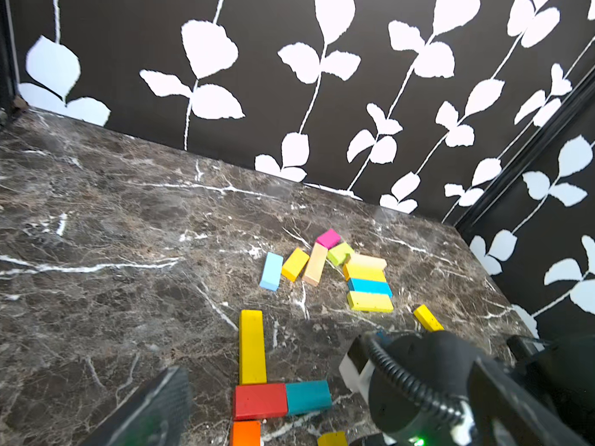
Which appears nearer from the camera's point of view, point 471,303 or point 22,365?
point 22,365

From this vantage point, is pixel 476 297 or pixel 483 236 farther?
pixel 483 236

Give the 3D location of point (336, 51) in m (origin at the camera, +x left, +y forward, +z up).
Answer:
(-0.083, 0.592, 0.340)

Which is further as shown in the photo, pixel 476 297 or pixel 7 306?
pixel 476 297

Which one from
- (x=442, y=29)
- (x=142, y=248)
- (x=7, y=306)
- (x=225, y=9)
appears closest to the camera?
(x=7, y=306)

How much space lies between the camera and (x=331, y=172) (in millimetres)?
782

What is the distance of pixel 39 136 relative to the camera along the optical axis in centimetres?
50.9

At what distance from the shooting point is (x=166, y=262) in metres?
0.437

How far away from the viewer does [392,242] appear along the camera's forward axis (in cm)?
72.3

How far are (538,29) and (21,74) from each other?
106.0cm

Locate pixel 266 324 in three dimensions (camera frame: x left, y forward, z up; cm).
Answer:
(4.3, 42.7, -13.5)

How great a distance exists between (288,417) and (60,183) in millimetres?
449

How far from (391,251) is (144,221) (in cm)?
51.8

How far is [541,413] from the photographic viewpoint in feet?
0.214

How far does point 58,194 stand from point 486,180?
3.473 ft

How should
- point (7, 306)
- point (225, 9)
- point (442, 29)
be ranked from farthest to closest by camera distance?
1. point (442, 29)
2. point (225, 9)
3. point (7, 306)

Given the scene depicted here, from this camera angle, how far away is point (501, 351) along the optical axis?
58.8 centimetres

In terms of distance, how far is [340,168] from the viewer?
0.778m

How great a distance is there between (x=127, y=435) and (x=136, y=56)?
25.10 inches

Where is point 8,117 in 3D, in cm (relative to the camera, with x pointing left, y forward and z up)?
(51.4, 56.2, 17.9)

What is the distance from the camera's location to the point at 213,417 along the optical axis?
32.7 centimetres

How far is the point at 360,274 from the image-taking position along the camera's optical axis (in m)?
0.560

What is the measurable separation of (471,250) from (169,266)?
0.938 metres
